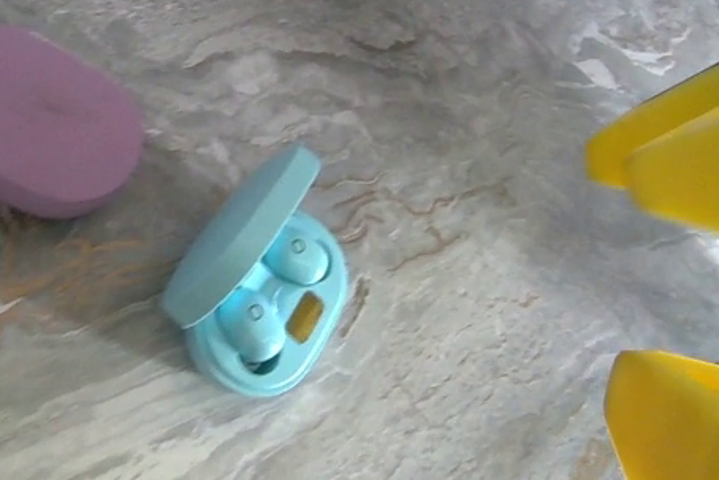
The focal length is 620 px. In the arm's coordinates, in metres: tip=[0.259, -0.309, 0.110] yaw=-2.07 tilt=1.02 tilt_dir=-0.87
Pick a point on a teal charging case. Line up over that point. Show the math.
Teal charging case: pixel (255, 292)
Where the gripper would land: (118, 427)
Error right in the image ≈ 0.029 m
Error up in the image ≈ 0.035 m
Image right, in the arm's axes = (cos(yaw), sin(yaw)) = (cos(-2.07), sin(-2.07)) = (-0.479, -0.878)
Image up, in the arm's axes = (-sin(yaw), cos(yaw)) = (0.878, -0.479)
Move = error right × image right + error up × image up = 0.029 × (-0.479, -0.878) + 0.035 × (0.878, -0.479) = (0.017, -0.042) m
Goal = tip + move = (0.259, -0.309) + (0.017, -0.042) = (0.276, -0.351) m
Length of the move = √(0.017² + (-0.042)²) = 0.045 m
Already lined up (within 0.02 m)? 0.045 ≥ 0.02, so no
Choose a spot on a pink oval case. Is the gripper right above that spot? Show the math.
Pink oval case: pixel (13, 116)
Where the gripper would land: (118, 427)
Error right in the image ≈ -0.044 m
Error up in the image ≈ 0.068 m
Image right, in the arm's axes = (cos(yaw), sin(yaw)) = (cos(-2.07), sin(-2.07)) = (-0.479, -0.878)
Image up, in the arm's axes = (-sin(yaw), cos(yaw)) = (0.878, -0.479)
Move = error right × image right + error up × image up = -0.044 × (-0.479, -0.878) + 0.068 × (0.878, -0.479) = (0.081, 0.006) m
Goal = tip + move = (0.259, -0.309) + (0.081, 0.006) = (0.340, -0.303) m
Length of the move = √(0.081² + 0.006²) = 0.081 m
Lined up (within 0.02 m)? 0.081 ≥ 0.02, so no
